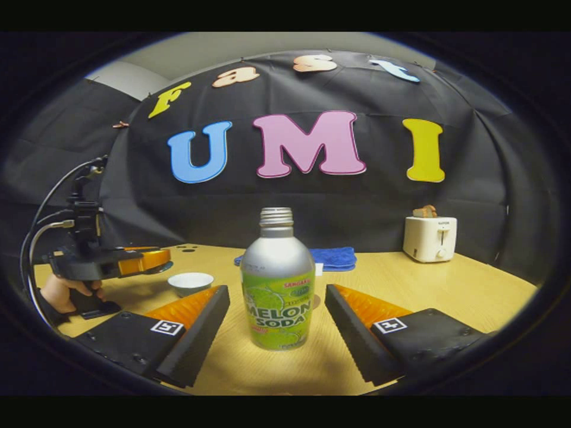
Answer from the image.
Measured from the camera, the spot at pixel <247, 324> is 21.3 cm away.
Of the spot at pixel <411, 113> and the bottle seen at <277, 290>, the camera is closer to the bottle seen at <277, 290>.
The camera is separated from the spot at pixel <261, 188> by 62.0 cm.
Seen from the camera, the spot at pixel <156, 167> lies at a depth of 63.9 cm.
Seen from the camera, the spot at pixel <423, 241> lies at a depth of 39.7 cm.
